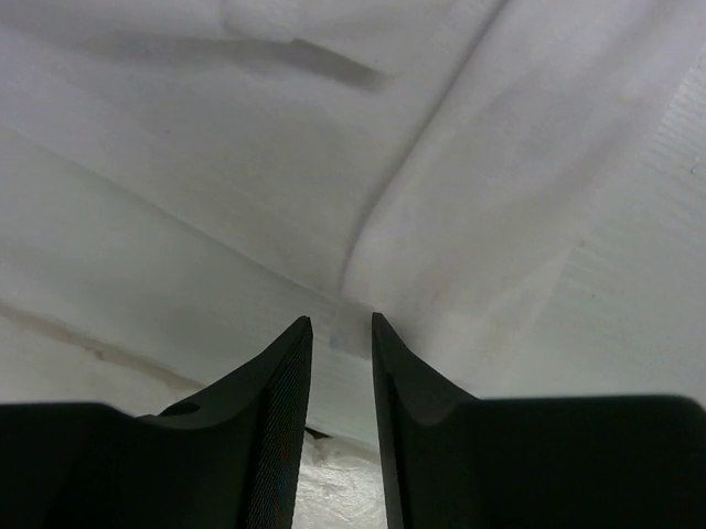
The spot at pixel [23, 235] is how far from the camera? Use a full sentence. In this image, the depth of the spot at pixel [23, 235] is roughly 15.4 cm.
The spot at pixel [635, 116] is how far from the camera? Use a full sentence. In this image, the depth of the spot at pixel [635, 116] is roughly 13.1 cm.
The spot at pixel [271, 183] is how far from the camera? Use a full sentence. In this image, the depth of the spot at pixel [271, 183] is roughly 14.4 cm.
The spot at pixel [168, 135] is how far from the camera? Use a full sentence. In this image, the depth of the spot at pixel [168, 135] is roughly 13.9 cm.
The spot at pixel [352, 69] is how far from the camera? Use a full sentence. In this image, the depth of the spot at pixel [352, 69] is roughly 13.0 cm.
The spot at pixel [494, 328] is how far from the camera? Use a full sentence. In this image, the depth of the spot at pixel [494, 328] is roughly 16.0 cm.
